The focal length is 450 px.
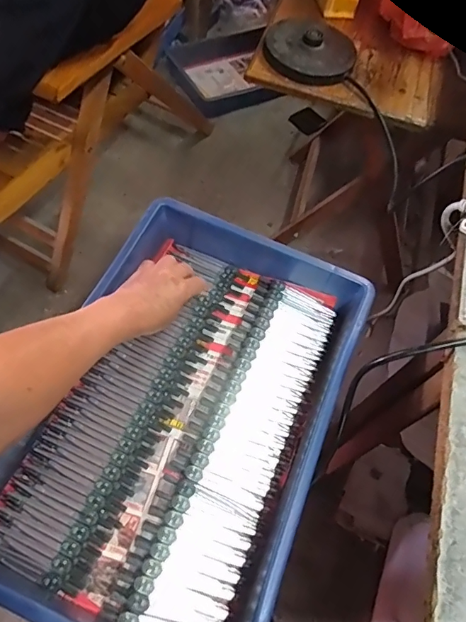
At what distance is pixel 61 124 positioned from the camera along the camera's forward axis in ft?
3.065

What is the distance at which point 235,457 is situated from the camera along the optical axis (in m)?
0.493

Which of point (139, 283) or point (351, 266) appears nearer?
point (139, 283)

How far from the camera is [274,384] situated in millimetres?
533

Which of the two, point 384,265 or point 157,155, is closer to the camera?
point 384,265

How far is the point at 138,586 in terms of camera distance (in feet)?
1.330

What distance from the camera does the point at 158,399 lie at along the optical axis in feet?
1.619

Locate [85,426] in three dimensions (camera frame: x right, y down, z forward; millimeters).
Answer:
(-155, 122, 477)

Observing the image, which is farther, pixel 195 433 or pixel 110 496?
pixel 195 433

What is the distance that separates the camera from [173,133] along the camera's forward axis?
132.8 centimetres

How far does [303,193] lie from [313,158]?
0.319 feet

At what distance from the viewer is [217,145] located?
1338mm

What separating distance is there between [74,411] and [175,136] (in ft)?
3.445

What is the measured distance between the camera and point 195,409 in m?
0.507

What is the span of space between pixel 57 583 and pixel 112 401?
6.72 inches

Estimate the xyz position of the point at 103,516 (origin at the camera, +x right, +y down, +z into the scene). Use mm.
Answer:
(-125, 198, 437)

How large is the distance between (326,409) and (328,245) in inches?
33.16

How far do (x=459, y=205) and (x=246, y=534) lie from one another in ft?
1.274

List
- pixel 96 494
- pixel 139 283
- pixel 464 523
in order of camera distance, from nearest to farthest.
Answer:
pixel 464 523 < pixel 96 494 < pixel 139 283

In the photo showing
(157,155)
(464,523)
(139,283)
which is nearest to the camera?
(464,523)

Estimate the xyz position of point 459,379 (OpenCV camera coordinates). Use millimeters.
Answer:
(188, 57, 376)

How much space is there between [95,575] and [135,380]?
0.620 ft

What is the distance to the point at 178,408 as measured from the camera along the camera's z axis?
0.501m
